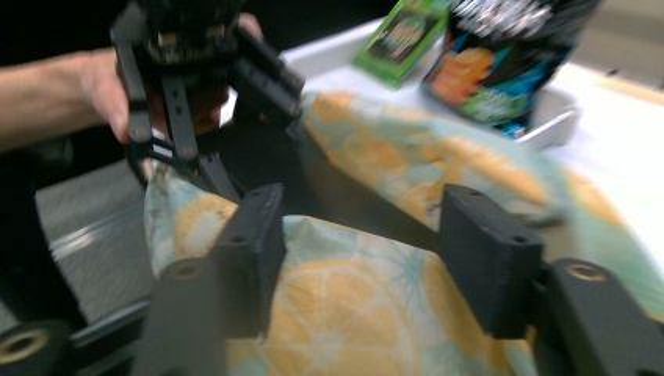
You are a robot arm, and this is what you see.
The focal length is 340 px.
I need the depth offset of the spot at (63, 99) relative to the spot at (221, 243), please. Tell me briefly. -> The spot at (63, 99) is farther by 18.3 cm.
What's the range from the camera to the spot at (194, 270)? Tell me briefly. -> It's roughly 6.9 cm from the lens.
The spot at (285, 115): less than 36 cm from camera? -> yep
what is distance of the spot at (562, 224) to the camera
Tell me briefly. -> About 10.8 cm from the camera.
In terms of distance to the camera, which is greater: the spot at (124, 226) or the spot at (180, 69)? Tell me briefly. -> Probably the spot at (124, 226).
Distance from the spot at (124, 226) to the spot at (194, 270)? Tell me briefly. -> About 151.3 cm apart.
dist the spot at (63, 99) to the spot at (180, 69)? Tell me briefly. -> They're about 14.3 cm apart.
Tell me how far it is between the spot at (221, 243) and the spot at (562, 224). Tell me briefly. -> It comes to 10.4 cm.
